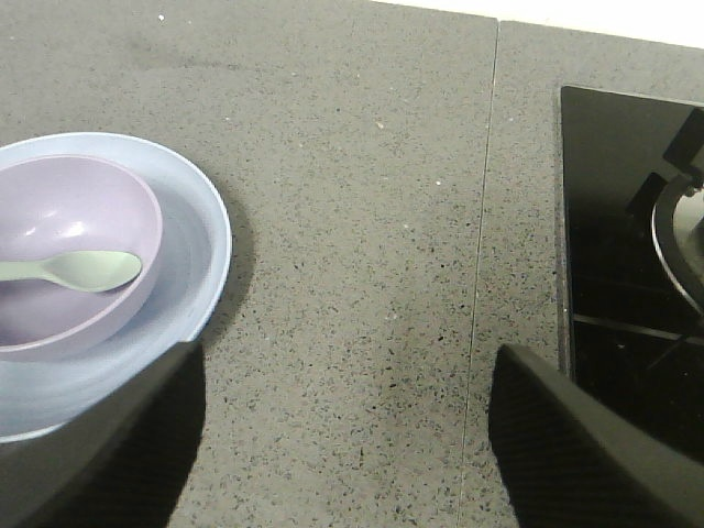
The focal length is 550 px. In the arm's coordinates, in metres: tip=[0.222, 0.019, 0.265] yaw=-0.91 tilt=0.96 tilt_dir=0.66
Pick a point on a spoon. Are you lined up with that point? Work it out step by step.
Spoon: at (77, 270)
Spot straight below the gripper: (341, 513)
Error right in the picture ≈ -0.164 m
Error up in the picture ≈ 0.131 m
Picture right, in the arm's axes = (cos(yaw), sin(yaw)) = (cos(-0.91), sin(-0.91)) = (0.614, -0.790)
Picture up, in the arm's axes = (-sin(yaw), cos(yaw)) = (0.790, 0.614)
Move = error right × picture right + error up × picture up = -0.164 × (0.614, -0.790) + 0.131 × (0.790, 0.614) = (0.003, 0.210) m
Target = tip + move = (0.222, 0.019) + (0.003, 0.210) = (0.225, 0.229) m
Length of the move = √(0.003² + 0.210²) = 0.210 m
Lined up (within 0.02 m)? 0.210 ≥ 0.02, so no
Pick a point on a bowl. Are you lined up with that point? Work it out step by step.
Bowl: at (62, 202)
Spot straight below the gripper: (341, 513)
Error right in the picture ≈ -0.187 m
Error up in the picture ≈ 0.181 m
Picture right, in the arm's axes = (cos(yaw), sin(yaw)) = (cos(-0.91), sin(-0.91)) = (0.614, -0.790)
Picture up, in the arm's axes = (-sin(yaw), cos(yaw)) = (0.790, 0.614)
Move = error right × picture right + error up × picture up = -0.187 × (0.614, -0.790) + 0.181 × (0.790, 0.614) = (0.028, 0.259) m
Target = tip + move = (0.222, 0.019) + (0.028, 0.259) = (0.250, 0.278) m
Length of the move = √(0.028² + 0.259²) = 0.261 m
Lined up (within 0.02 m)? 0.261 ≥ 0.02, so no
